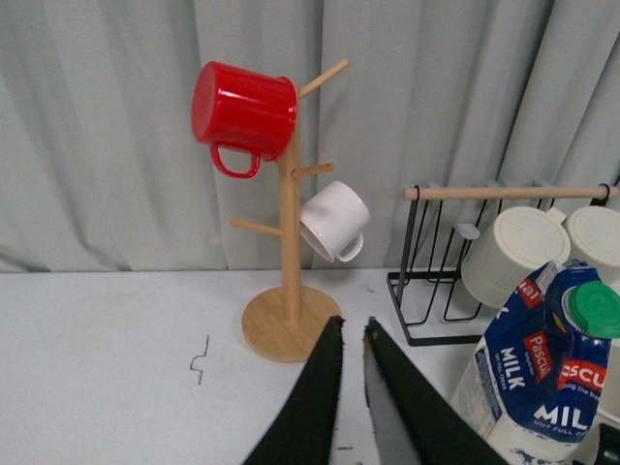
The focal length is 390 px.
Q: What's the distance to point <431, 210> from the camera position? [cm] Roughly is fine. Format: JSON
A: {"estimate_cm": 50}
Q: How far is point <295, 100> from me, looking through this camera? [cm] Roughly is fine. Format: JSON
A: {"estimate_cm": 32}
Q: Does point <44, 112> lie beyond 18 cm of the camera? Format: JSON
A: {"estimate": true}
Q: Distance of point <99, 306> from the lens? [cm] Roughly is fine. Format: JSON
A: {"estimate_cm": 52}
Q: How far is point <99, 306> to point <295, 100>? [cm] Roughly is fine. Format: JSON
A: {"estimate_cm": 40}
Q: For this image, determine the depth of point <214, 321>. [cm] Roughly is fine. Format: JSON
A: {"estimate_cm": 50}
